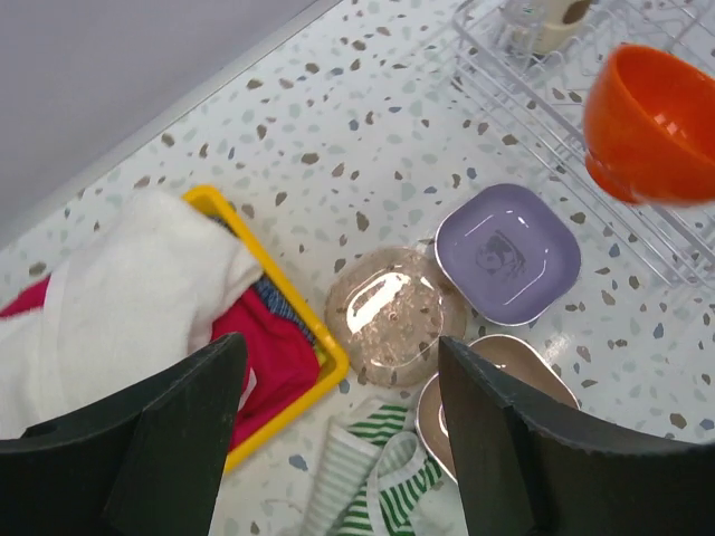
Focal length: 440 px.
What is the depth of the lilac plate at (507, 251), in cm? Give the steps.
True size ≈ 14.4 cm
Opposite edges: (466, 204), (551, 303)
Size in the image = √((551 - 466)² + (303 - 204)²) = 130 px
Distance from the camera = focal length × true size / size in the image = 440 × 14.4 / 130 = 48.7 cm
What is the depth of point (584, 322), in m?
0.494
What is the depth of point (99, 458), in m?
0.065
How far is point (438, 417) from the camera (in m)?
0.437
